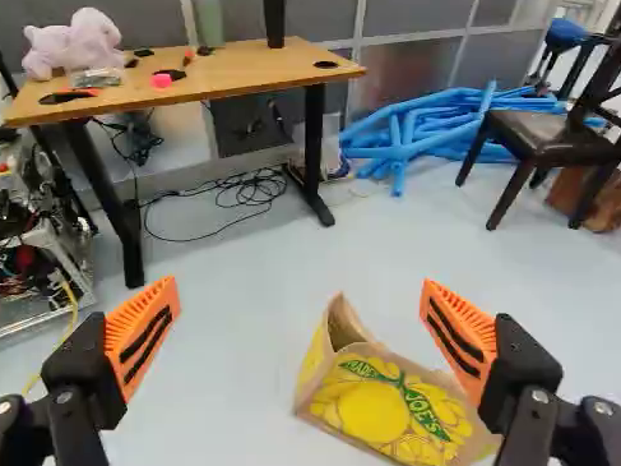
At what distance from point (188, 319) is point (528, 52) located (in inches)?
114.94

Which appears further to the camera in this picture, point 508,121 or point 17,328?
point 508,121

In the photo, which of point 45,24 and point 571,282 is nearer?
point 45,24

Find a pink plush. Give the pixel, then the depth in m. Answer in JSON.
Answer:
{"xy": [72, 41], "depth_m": 0.864}

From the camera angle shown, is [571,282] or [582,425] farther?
[571,282]

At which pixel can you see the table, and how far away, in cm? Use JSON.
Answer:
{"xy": [260, 63], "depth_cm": 108.0}

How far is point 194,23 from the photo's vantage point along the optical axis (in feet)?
3.888

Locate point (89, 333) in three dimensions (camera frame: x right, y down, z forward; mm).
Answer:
(-92, 42, 125)

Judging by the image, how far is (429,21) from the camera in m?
1.684

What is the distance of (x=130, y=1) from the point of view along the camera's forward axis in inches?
41.43

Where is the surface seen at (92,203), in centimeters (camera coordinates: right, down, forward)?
(-110.6, -14.9, 149.3)

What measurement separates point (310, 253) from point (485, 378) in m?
1.239

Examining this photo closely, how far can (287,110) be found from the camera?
1.657 meters

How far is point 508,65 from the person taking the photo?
2253mm

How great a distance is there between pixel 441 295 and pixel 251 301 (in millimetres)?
1076

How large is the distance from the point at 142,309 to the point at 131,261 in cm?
125.5

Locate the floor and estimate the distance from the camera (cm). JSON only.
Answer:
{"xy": [230, 350], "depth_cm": 102.7}

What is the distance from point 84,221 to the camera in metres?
1.256

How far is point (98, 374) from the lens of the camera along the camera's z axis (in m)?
0.110

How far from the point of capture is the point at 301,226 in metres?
1.488
